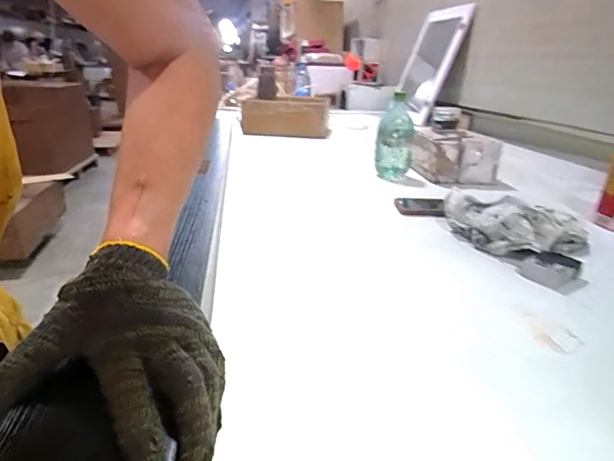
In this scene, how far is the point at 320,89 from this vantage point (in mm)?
2751

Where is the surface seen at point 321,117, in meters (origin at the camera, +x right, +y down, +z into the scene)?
(0.051, -0.411, 1.597)

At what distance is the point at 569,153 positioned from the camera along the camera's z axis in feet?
4.334

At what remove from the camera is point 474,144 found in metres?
1.044

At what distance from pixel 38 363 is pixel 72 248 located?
8.384ft

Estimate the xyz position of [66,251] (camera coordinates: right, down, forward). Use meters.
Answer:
(-1.388, 0.121, 2.490)

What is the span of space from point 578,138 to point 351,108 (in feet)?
4.249

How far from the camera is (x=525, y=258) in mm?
620

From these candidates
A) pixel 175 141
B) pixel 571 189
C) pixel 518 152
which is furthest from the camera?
pixel 518 152

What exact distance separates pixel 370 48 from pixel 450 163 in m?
1.734

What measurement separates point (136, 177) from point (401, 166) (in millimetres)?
835

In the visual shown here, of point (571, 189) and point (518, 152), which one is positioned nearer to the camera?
point (571, 189)

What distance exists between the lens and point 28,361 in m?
0.260

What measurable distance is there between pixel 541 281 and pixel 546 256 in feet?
0.150

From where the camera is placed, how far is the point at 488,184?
1048 millimetres

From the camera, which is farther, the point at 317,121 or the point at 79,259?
the point at 79,259

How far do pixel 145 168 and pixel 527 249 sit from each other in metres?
0.532

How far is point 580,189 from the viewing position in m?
1.045

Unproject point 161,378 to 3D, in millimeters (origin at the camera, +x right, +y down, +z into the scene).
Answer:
(-84, 85, 250)

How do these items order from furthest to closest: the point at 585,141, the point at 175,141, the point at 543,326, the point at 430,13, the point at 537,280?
the point at 430,13
the point at 585,141
the point at 537,280
the point at 543,326
the point at 175,141

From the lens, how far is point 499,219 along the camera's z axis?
27.73 inches

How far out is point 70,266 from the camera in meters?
2.500

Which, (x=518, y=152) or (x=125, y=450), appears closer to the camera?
(x=125, y=450)
